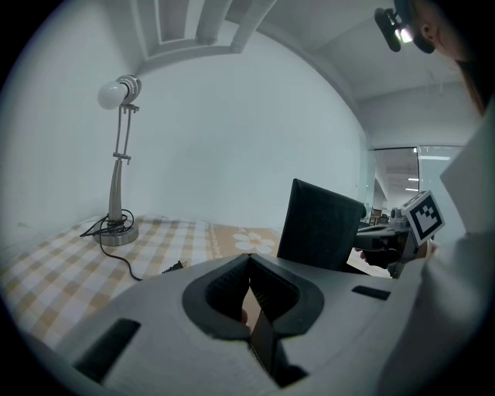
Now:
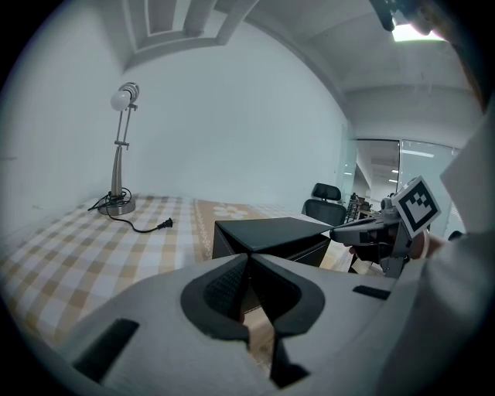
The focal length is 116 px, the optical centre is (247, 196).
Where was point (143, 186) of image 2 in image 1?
[149, 210]
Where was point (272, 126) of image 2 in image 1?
[295, 139]
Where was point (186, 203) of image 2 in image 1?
[200, 230]
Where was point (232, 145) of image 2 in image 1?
[253, 161]
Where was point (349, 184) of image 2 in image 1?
[371, 197]
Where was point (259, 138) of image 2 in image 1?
[282, 152]
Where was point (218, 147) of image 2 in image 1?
[238, 163]
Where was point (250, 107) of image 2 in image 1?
[271, 118]
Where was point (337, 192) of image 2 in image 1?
[362, 209]
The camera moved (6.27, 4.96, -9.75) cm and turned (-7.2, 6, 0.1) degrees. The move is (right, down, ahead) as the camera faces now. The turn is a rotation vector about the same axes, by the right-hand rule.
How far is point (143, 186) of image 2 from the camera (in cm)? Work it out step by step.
Same point in image 1: (149, 210)
Lens distortion: too large to triangulate
Estimated depth ~ 48.4 cm
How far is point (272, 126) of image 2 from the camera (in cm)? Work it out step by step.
Same point in image 1: (295, 139)
Lens distortion: too large to triangulate
Estimated depth ~ 77.7 cm
